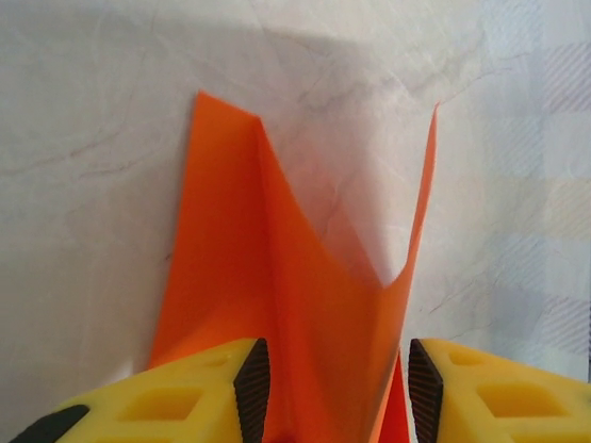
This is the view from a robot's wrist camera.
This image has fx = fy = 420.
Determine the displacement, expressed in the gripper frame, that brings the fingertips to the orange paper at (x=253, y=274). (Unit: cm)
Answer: 2.4 centimetres left, 0.1 centimetres up, 3.1 centimetres forward
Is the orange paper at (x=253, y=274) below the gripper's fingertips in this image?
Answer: no
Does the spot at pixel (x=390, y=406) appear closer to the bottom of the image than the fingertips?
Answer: yes
